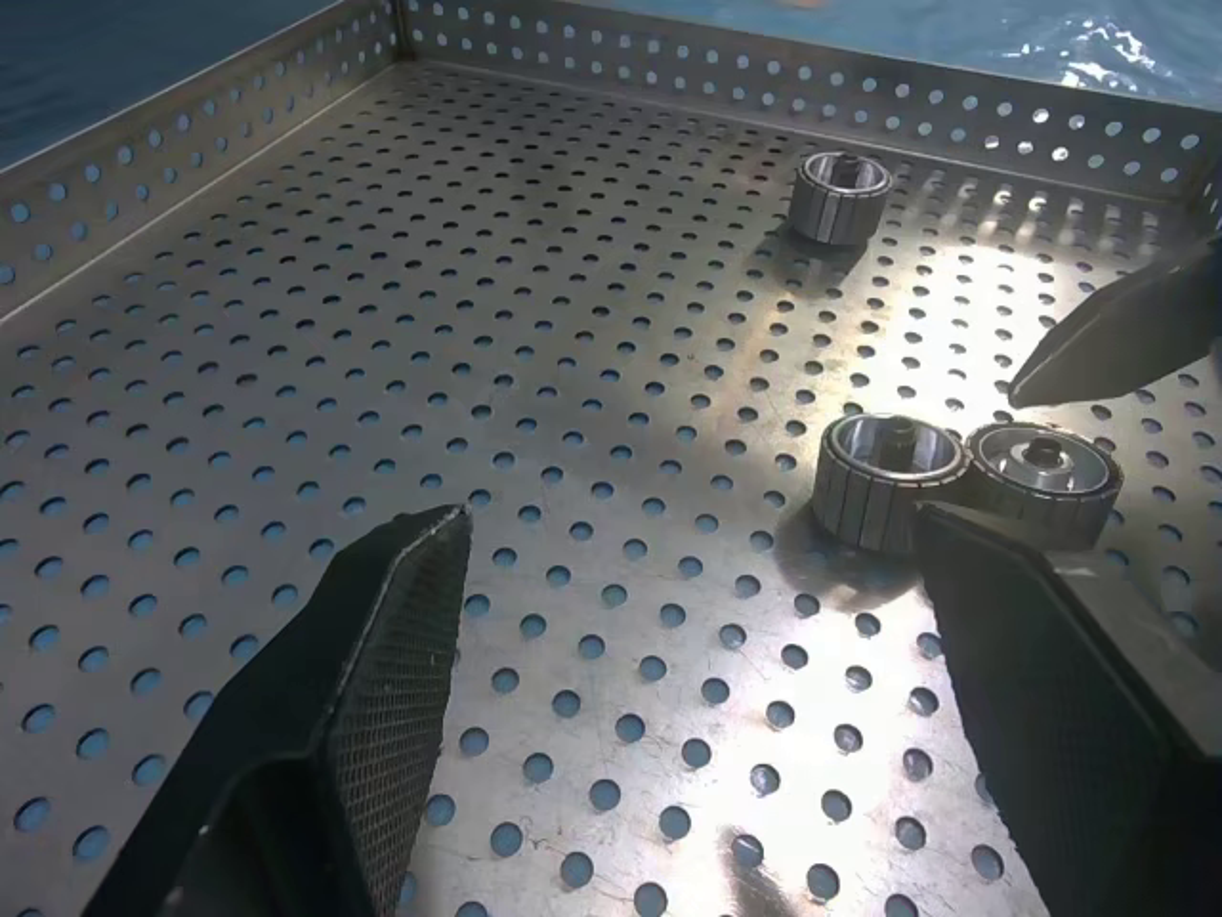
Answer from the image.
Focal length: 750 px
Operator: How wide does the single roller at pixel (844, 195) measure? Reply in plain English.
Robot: The single roller at pixel (844, 195) is roughly 3.5 cm across.
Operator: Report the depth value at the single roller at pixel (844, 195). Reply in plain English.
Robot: The single roller at pixel (844, 195) is at a depth of 27.6 cm.
